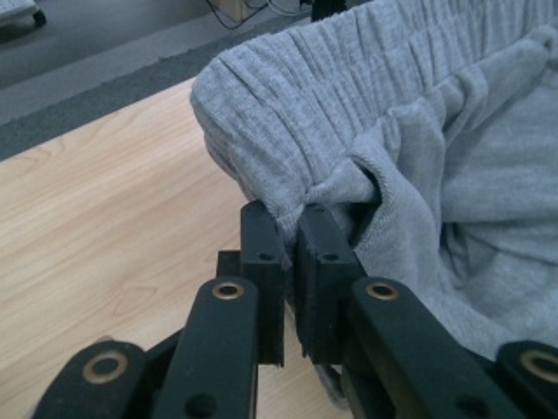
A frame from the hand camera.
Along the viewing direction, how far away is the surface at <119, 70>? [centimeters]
135.2
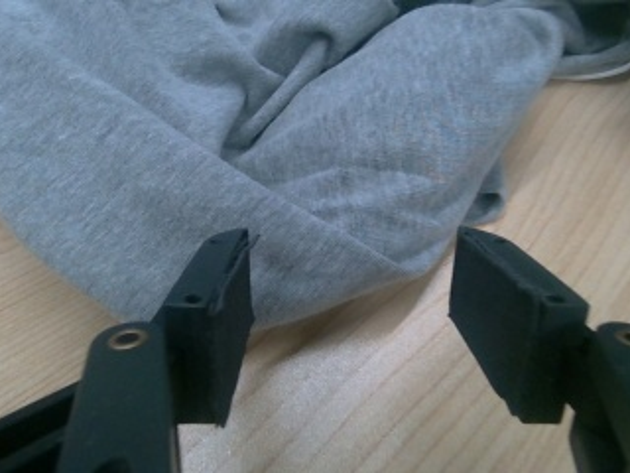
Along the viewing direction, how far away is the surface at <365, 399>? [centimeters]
12.6
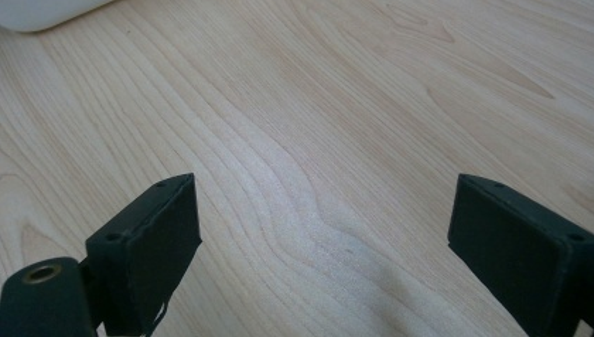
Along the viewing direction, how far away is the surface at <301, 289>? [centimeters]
14.2
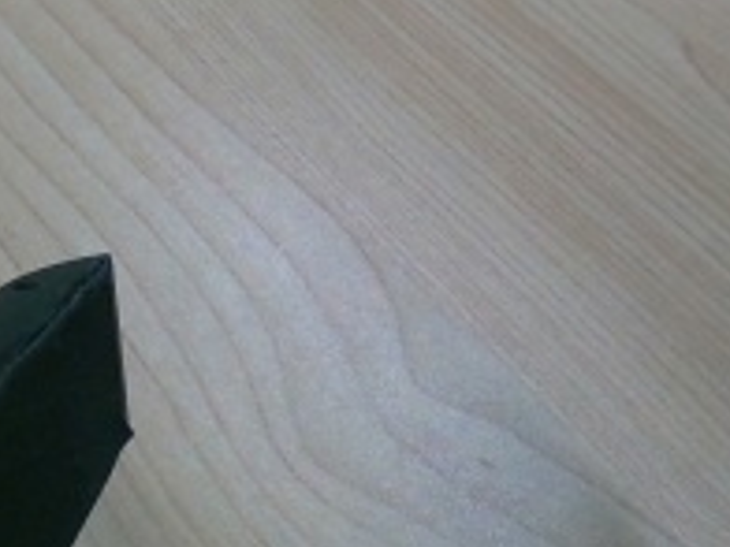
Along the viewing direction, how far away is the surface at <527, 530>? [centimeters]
14.8
